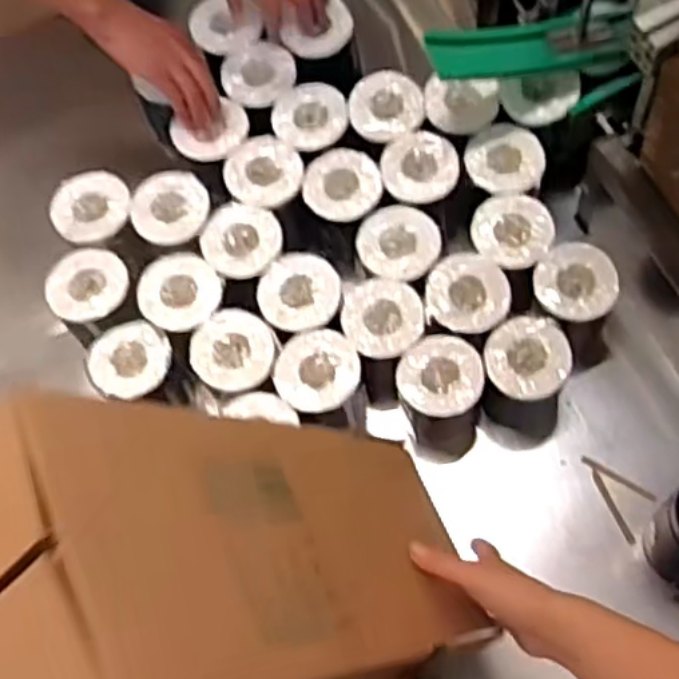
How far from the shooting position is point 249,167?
106.2 centimetres

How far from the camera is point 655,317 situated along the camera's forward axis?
1.033 metres

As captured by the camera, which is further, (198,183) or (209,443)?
(198,183)

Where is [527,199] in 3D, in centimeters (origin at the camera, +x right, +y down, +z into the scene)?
(21.8, -16.0, 102.0)

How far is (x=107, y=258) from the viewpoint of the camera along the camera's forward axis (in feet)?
3.412

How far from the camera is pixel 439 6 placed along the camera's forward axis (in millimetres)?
1236

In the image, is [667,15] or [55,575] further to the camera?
[667,15]

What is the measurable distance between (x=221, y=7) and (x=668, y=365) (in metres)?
0.708

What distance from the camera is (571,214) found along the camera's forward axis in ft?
3.670

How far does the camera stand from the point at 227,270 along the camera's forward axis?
1.018m

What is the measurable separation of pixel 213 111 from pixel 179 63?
63 mm

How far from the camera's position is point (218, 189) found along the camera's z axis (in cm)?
109.9

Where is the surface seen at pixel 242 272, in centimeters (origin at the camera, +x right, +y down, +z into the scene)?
(-11.0, -7.5, 101.6)

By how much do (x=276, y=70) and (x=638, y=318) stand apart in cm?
54.5

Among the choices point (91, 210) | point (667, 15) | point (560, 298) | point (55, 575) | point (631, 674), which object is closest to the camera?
point (55, 575)

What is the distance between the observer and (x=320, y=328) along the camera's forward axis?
0.983 metres

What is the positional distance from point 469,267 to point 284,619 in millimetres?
559

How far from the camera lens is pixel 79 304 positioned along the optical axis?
3.333ft

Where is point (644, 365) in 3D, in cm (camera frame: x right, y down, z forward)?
(39.0, 3.3, 109.5)

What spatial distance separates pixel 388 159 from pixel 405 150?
2.3 centimetres

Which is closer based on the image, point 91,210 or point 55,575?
point 55,575

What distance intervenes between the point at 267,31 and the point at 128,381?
485 millimetres

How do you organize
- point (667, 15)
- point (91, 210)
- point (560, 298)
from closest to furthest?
point (667, 15) < point (560, 298) < point (91, 210)
